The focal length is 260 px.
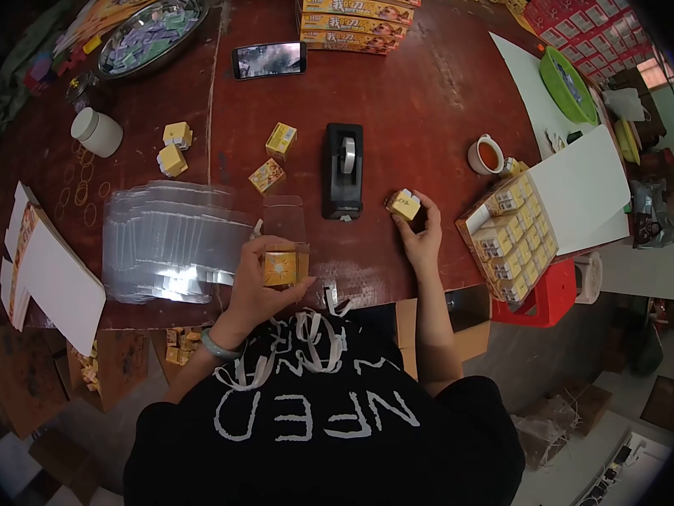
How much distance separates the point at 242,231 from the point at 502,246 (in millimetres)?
466

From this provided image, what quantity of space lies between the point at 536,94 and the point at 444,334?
0.826 meters

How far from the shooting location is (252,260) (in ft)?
0.960

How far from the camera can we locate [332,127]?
1.236 feet

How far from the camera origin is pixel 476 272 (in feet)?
1.613

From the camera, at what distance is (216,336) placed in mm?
317

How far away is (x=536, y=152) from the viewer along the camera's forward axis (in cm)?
52.7

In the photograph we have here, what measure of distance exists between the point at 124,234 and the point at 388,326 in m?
0.541

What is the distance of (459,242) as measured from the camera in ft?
1.565

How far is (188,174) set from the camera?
390mm

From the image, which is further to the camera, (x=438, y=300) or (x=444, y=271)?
(x=444, y=271)

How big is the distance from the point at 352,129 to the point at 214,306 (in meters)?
0.377

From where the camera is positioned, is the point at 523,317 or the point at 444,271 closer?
the point at 444,271

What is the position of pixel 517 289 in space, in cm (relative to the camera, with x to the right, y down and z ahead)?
(35.9, 7.0, 41.7)

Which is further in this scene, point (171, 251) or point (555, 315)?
point (555, 315)

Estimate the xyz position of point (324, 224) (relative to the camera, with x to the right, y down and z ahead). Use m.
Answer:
(-0.021, -0.049, 0.443)

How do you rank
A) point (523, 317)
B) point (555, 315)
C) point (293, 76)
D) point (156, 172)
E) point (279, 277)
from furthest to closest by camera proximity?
1. point (523, 317)
2. point (555, 315)
3. point (293, 76)
4. point (156, 172)
5. point (279, 277)

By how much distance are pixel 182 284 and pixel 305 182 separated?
0.901 feet

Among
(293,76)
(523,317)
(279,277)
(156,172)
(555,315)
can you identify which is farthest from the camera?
(523,317)

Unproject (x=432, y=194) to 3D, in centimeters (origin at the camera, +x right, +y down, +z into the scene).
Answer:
(18.3, -11.3, 46.4)

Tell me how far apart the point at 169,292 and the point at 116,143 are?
345 mm

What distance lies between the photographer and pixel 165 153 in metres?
0.343

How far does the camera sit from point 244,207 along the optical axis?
0.412m
